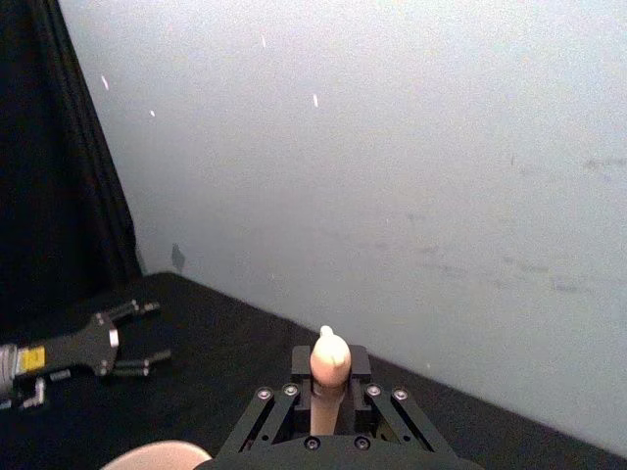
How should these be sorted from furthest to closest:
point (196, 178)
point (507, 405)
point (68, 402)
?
point (196, 178) → point (68, 402) → point (507, 405)

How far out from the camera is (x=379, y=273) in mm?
509

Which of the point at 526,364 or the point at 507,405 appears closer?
the point at 526,364

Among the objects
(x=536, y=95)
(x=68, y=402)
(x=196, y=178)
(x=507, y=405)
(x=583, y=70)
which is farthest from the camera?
(x=196, y=178)

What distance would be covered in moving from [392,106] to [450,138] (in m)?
0.074

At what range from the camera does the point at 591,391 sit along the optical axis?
377 millimetres

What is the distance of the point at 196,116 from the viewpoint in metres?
0.665

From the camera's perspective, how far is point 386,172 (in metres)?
0.450

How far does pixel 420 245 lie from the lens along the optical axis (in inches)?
17.79

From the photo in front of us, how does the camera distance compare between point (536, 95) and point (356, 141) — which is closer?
point (536, 95)

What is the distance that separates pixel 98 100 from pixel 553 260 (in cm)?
97.2

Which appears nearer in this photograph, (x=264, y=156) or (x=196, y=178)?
(x=264, y=156)

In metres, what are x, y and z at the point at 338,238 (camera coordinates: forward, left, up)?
(0.537, -0.038, -0.004)

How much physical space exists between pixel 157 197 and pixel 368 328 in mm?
576

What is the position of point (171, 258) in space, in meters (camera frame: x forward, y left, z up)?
(0.919, 0.333, -0.054)

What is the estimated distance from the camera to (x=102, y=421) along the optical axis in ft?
1.608

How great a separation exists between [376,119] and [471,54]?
0.119 meters

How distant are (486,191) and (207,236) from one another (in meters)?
0.551

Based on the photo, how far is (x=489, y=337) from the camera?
1.418 feet

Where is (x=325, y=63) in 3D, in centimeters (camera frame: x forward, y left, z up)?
(45.7, -1.7, 20.5)

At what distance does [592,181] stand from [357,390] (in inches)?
11.89

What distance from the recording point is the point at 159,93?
0.719m

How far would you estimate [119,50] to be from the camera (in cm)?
76.3
